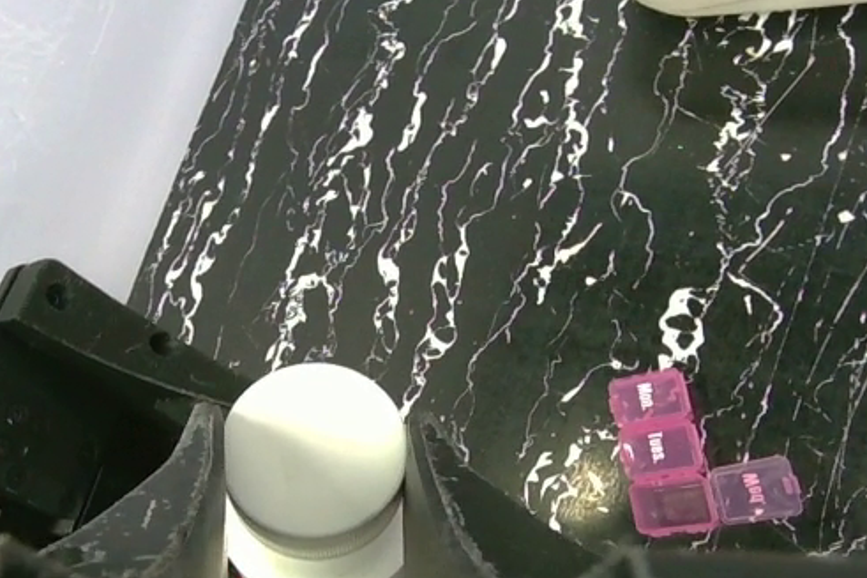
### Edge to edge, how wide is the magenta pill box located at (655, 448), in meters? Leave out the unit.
0.041

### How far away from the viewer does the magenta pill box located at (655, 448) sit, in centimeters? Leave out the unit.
36.8

